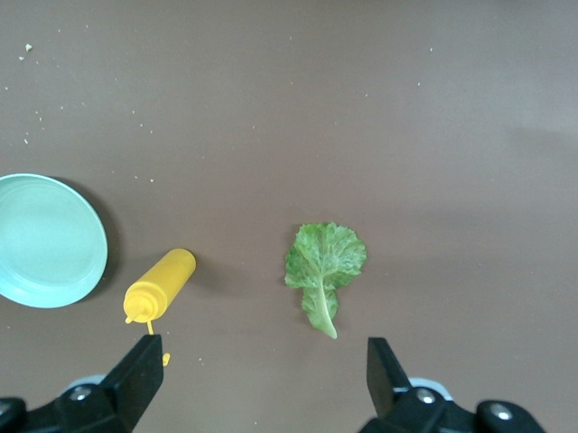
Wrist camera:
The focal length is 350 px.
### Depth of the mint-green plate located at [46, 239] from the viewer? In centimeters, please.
51.2 cm

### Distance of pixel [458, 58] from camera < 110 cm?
yes

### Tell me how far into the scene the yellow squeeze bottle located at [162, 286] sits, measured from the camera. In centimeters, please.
38.9 cm

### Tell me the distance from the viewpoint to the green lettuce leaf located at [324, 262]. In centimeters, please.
50.6 cm

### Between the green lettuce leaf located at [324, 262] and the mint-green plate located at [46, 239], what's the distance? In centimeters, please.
41.2 cm

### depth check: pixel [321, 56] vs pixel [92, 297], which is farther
pixel [92, 297]

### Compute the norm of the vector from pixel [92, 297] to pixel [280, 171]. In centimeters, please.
35.1 cm

